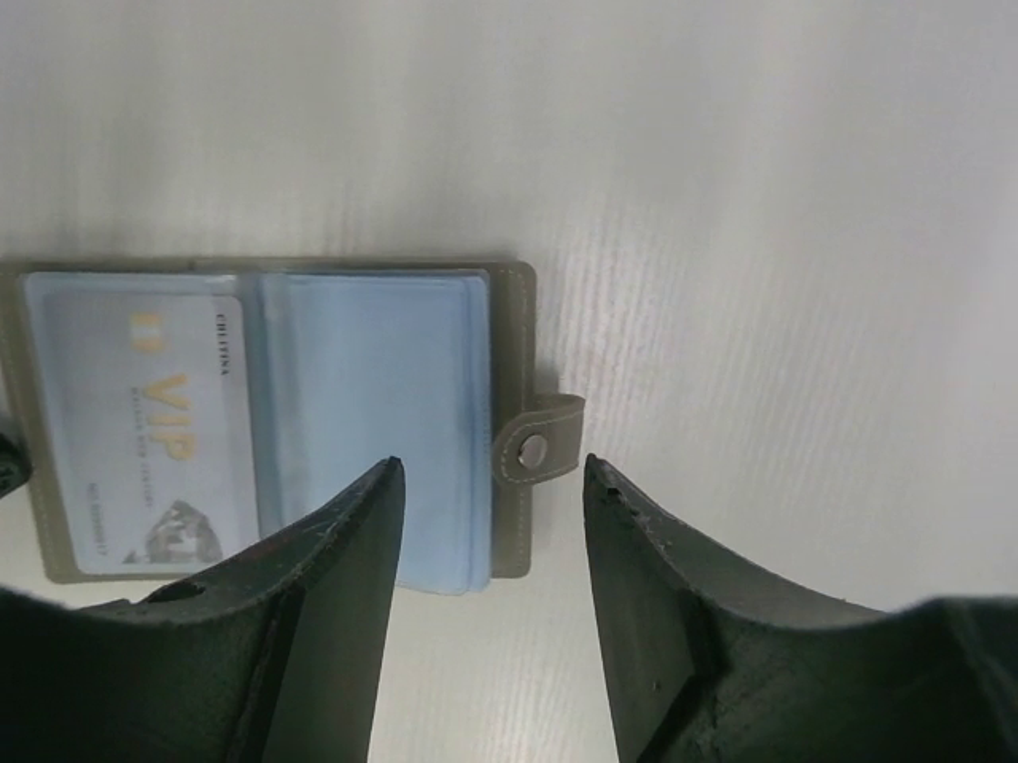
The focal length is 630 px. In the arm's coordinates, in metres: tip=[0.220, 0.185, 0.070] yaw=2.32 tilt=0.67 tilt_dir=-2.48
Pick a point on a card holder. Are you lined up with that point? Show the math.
Card holder: pixel (535, 429)
Where the gripper would land if lowered vertically: (485, 428)
Offset right in the picture ≈ 0.014 m
Offset up in the picture ≈ 0.001 m
Picture right, in the arm's axes = (cos(yaw), sin(yaw)) = (cos(2.32), sin(2.32)) = (-0.681, 0.732)
Picture up, in the arm's axes = (-sin(yaw), cos(yaw)) = (-0.732, -0.681)
Move = offset right × picture right + offset up × picture up = 0.014 × (-0.681, 0.732) + 0.001 × (-0.732, -0.681) = (-0.010, 0.010) m
Target = tip + move = (0.220, 0.185) + (-0.010, 0.010) = (0.210, 0.195) m
Distance to move = √((-0.010)² + 0.010²) = 0.014 m
Lined up (within 0.02 m)? 0.014 < 0.02, so yes
